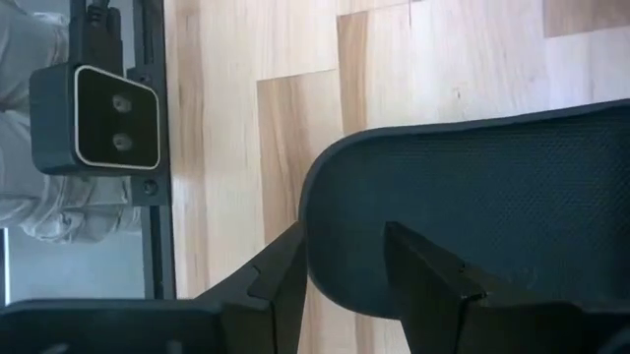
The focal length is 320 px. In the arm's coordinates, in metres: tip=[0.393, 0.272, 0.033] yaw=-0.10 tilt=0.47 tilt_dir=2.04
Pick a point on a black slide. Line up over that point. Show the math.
Black slide: at (508, 186)
Where the gripper would land: (355, 226)
Error right in the picture ≈ 0.057 m
Error up in the picture ≈ 0.016 m
Picture right, in the arm's axes = (cos(yaw), sin(yaw)) = (cos(-0.10), sin(-0.10)) = (0.995, -0.100)
Picture up, in the arm's axes = (-sin(yaw), cos(yaw)) = (0.100, 0.995)
Move = error right × picture right + error up × picture up = 0.057 × (0.995, -0.100) + 0.016 × (0.100, 0.995) = (0.058, 0.010) m
Target = tip + move = (0.393, 0.272) + (0.058, 0.010) = (0.451, 0.282) m
Length of the move = √(0.058² + 0.010²) = 0.059 m
Lined up before moving (within 0.02 m)? 0.059 ≥ 0.02, so no
